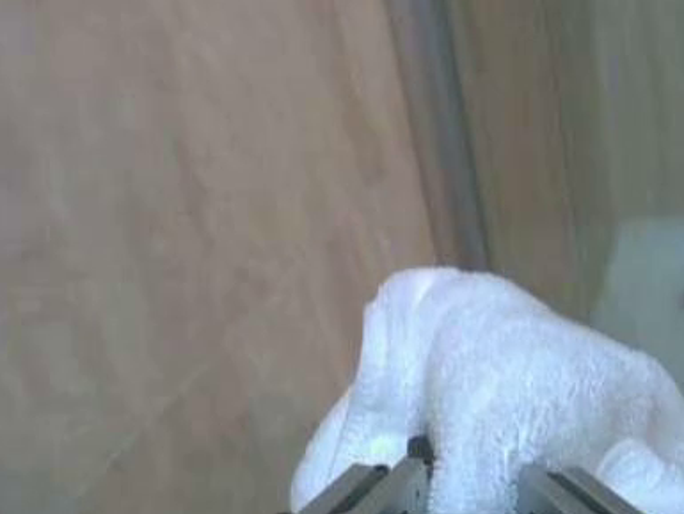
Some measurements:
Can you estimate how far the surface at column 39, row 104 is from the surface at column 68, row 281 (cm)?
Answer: It's about 6.3 centimeters.
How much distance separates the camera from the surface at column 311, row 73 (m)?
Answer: 0.437 meters.
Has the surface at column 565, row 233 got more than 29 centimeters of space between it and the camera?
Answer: yes
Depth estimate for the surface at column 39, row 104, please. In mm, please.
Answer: Roughly 290 millimeters from the viewpoint.
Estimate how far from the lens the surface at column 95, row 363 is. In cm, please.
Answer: About 31.0 centimeters from the camera.
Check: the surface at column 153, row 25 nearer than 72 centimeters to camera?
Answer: yes
